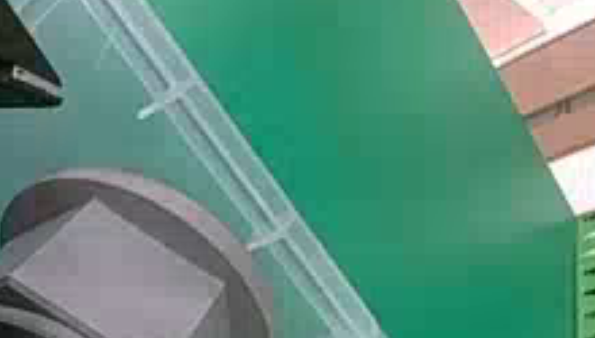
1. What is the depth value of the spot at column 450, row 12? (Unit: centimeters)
90.1
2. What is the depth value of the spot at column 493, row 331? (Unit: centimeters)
60.3
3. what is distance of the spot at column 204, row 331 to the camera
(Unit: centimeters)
15.2
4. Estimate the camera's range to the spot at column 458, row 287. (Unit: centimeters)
57.9
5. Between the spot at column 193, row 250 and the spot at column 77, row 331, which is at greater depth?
spot at column 193, row 250
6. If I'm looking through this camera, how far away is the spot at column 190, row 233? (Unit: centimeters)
15.8
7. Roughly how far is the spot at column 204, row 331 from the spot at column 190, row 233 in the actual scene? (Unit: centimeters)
2.6
